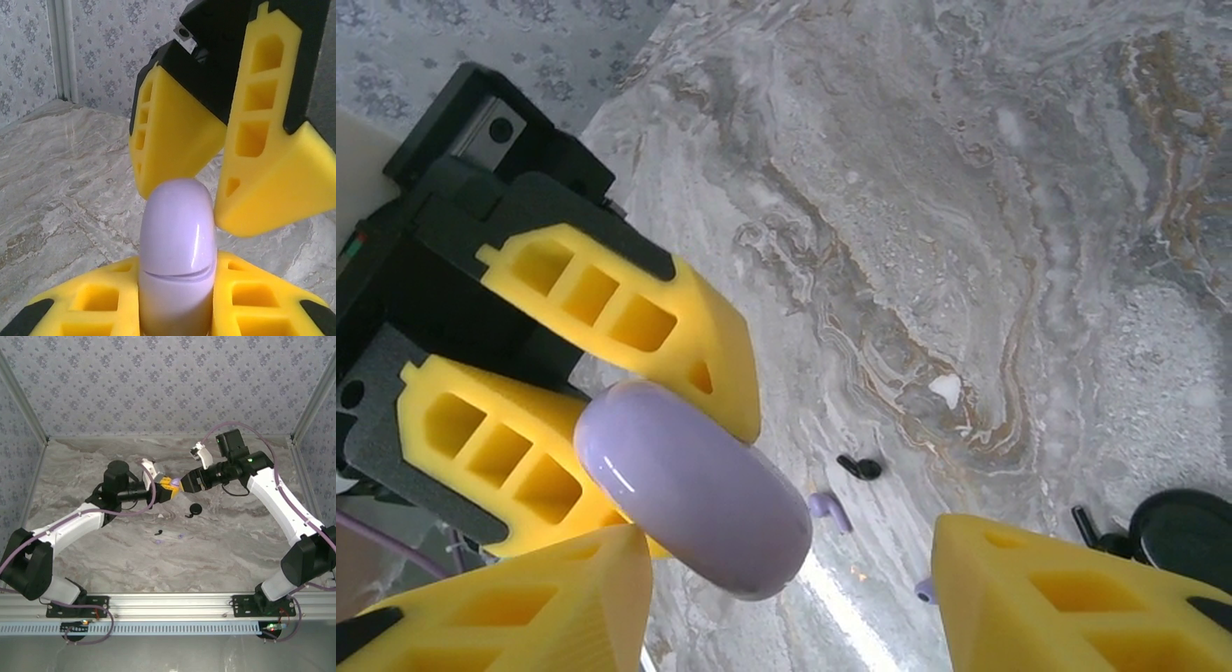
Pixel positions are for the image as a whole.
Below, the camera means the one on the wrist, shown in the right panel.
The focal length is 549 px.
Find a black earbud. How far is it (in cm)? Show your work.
Pixel: (861, 469)
Opposite edges: (840, 466), (882, 471)
Span in the image = √((882 - 840)² + (471 - 466)²) = 42 px
Actual span ≈ 2.7 cm
Depth = focal length × actual span / span in the image = 549 × 2.7 / 42 = 35.3 cm
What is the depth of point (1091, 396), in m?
0.30
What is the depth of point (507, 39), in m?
0.59
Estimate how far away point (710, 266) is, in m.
0.47
